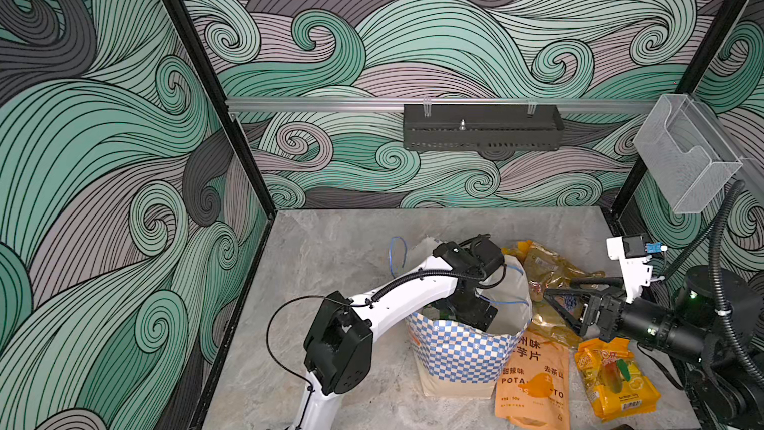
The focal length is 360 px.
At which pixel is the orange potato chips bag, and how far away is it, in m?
(536, 365), 0.866 m
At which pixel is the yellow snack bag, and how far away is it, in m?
(609, 369), 0.848 m
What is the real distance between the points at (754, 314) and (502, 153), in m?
0.83
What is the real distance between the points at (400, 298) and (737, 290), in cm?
40.9
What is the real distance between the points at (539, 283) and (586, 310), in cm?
46.5
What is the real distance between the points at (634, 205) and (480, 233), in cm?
51.8
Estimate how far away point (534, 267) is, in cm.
98.8
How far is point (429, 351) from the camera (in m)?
0.72
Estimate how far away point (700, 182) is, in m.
0.79
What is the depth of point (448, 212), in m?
1.26
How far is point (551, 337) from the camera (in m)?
0.90
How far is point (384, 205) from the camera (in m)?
1.26
